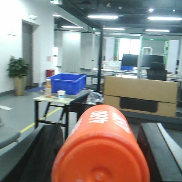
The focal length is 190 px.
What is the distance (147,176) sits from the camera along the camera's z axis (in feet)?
0.256

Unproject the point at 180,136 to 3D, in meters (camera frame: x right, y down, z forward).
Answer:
(0.522, 0.263, 1.104)

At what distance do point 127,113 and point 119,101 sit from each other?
91 mm

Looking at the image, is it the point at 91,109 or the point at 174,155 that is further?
the point at 91,109

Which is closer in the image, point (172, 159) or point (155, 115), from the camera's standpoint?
point (172, 159)

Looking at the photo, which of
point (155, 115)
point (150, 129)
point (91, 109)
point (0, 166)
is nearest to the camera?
point (0, 166)

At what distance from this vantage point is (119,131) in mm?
88

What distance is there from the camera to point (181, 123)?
111.3cm

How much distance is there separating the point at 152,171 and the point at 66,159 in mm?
35

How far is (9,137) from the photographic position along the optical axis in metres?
1.998

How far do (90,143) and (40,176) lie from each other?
0.022 meters

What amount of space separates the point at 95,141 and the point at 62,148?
16 millimetres

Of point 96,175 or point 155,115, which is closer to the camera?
point 96,175

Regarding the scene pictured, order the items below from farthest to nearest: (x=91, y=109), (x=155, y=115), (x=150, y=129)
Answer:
(x=155, y=115), (x=91, y=109), (x=150, y=129)

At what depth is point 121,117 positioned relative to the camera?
11.9cm

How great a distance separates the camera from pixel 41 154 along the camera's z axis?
0.277 feet

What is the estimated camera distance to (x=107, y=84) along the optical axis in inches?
46.40

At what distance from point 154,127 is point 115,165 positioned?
33 millimetres

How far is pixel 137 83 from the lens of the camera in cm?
114.4

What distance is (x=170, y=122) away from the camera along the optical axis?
1.114m

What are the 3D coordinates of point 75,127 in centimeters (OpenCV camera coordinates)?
(-0.8, 2.1, 10.9)

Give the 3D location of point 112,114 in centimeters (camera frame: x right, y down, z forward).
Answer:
(1.4, 1.4, 11.8)
